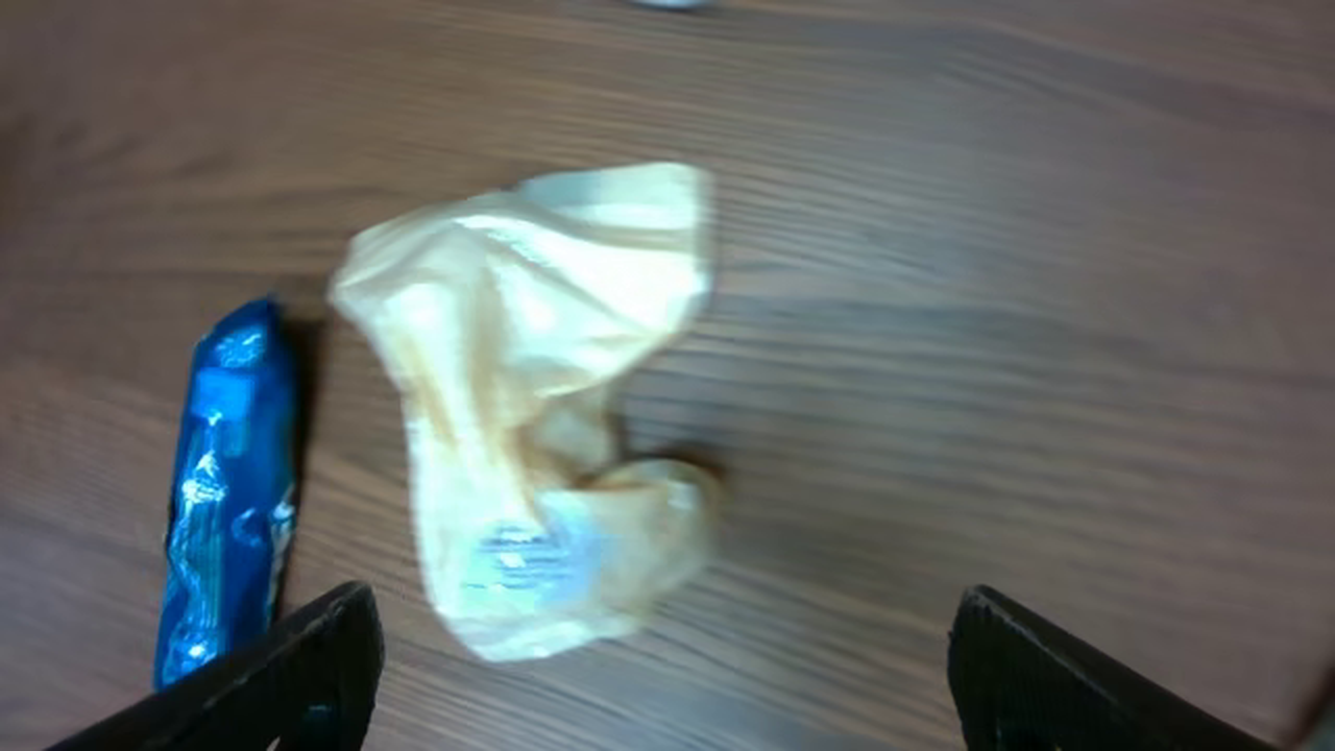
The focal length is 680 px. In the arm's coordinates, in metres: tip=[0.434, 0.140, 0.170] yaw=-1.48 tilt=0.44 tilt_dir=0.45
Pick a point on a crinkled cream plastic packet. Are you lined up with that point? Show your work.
Crinkled cream plastic packet: at (516, 291)
Going straight down, the gripper lands at: (735, 453)
Error right in the image ≈ -0.076 m
Error up in the image ≈ 0.061 m
Image right, in the arm's axes = (cos(yaw), sin(yaw)) = (cos(-1.48), sin(-1.48)) = (0.091, -0.996)
Image up, in the arm's axes = (-sin(yaw), cos(yaw)) = (0.996, 0.091)
Move = error right × image right + error up × image up = -0.076 × (0.091, -0.996) + 0.061 × (0.996, 0.091) = (0.054, 0.081) m
Target = tip + move = (0.434, 0.140) + (0.054, 0.081) = (0.488, 0.221) m
Length of the move = √(0.054² + 0.081²) = 0.097 m
Lined up (within 0.02 m)? 0.097 ≥ 0.02, so no
